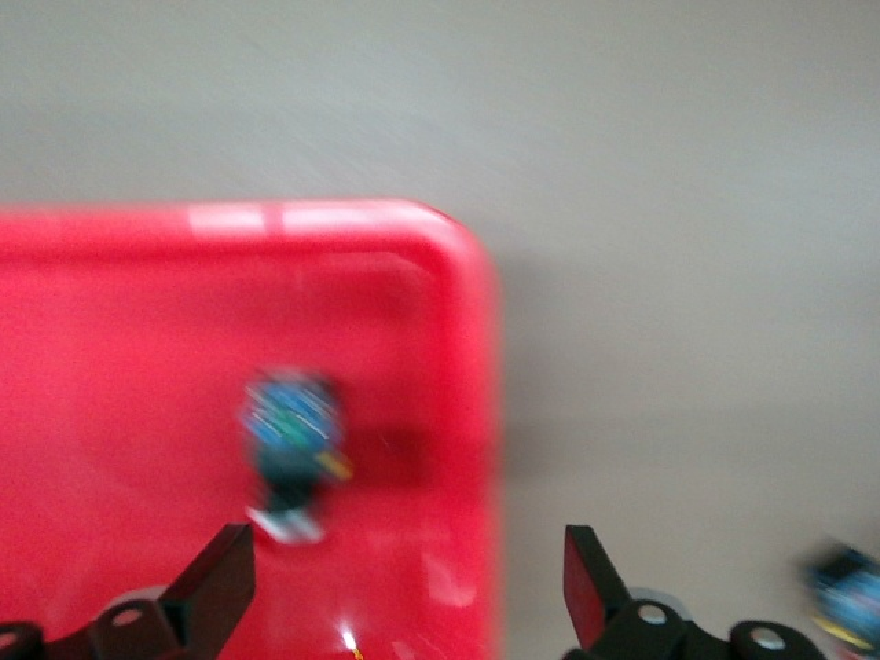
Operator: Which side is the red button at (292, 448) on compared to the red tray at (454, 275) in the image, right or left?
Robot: Left
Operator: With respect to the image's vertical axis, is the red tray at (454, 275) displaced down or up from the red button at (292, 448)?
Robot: Up
